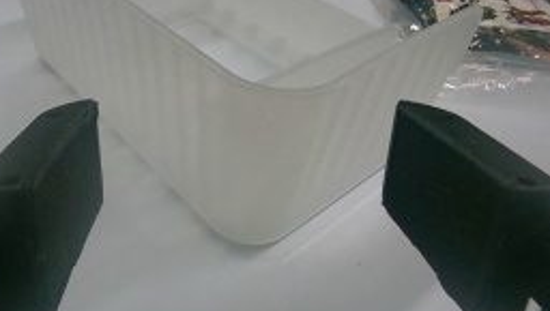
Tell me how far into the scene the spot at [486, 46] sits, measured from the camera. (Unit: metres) 0.345
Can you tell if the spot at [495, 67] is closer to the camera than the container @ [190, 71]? Nope
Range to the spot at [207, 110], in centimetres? 15.8
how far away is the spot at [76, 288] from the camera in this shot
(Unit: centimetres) 18.0
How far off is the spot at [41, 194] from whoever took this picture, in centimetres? 7.0
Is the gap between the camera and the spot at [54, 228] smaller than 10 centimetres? Yep
